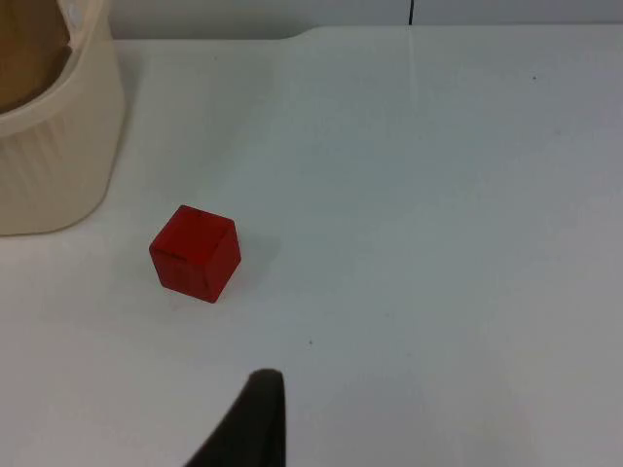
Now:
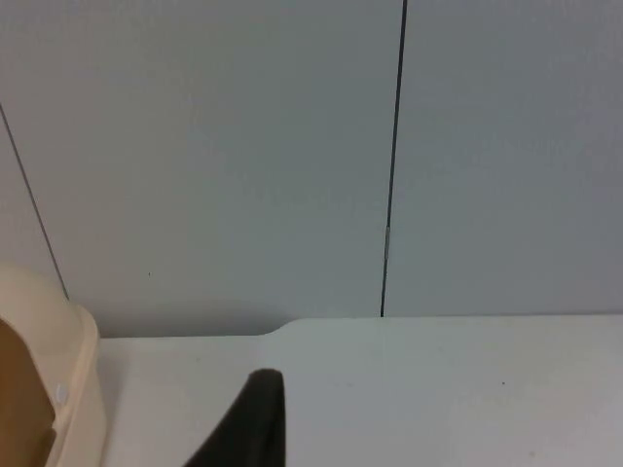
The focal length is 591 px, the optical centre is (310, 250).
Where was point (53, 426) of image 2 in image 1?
[68, 44]
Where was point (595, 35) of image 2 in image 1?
out of view
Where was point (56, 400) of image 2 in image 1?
[70, 19]
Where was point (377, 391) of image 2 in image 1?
[401, 85]
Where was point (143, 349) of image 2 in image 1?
[159, 49]
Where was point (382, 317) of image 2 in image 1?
[410, 25]
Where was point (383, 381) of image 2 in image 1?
[408, 78]
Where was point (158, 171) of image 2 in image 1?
out of view
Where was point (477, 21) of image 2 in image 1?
out of view
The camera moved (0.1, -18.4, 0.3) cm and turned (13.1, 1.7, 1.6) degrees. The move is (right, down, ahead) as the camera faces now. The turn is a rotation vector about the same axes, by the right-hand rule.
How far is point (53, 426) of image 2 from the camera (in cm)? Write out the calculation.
Match in image 1: (68, 44)
Lens distortion: small
With the camera's turn undone = (68, 44) rotated by (-13.1, -1.7, -1.6) degrees = (56, 192)
Shift in y = 192 - 426 = -234 px
Pixels from centre = 192 - 250 = -58 px
Depth = (focal length × move down - pixels from centre × move ahead) / shift = (591 × (-18.4) - (-58) × 0.3) / (-234) = (-10874.4 - (-17.4)) / (-234) = -10857 / (-234) = 46.4 cm
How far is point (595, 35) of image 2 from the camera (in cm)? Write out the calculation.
Match in image 1: out of view, so can't triangulate
Depth by eye ≈ 51.8 cm
